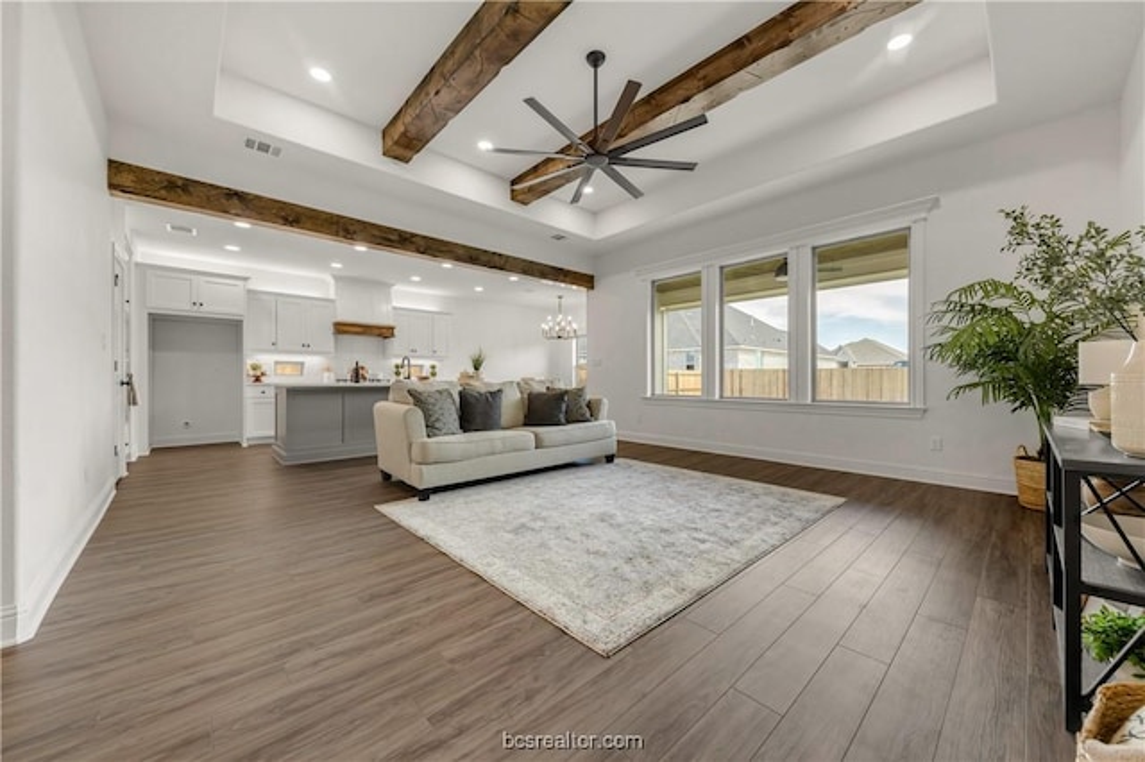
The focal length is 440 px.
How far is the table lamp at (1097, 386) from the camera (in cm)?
155.0
